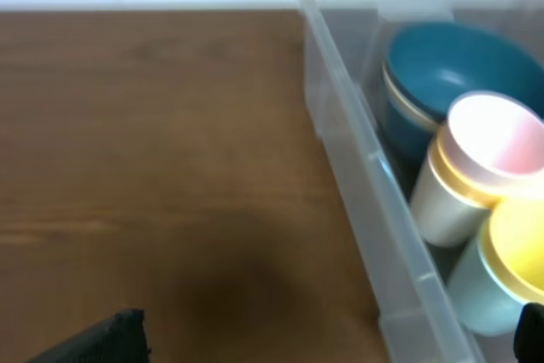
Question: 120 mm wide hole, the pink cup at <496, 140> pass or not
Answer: Yes.

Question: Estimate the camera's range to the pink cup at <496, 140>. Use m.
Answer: 0.277 m.

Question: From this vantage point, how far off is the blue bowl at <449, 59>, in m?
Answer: 0.428 m.

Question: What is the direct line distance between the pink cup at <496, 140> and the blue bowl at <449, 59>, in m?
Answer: 0.187 m.

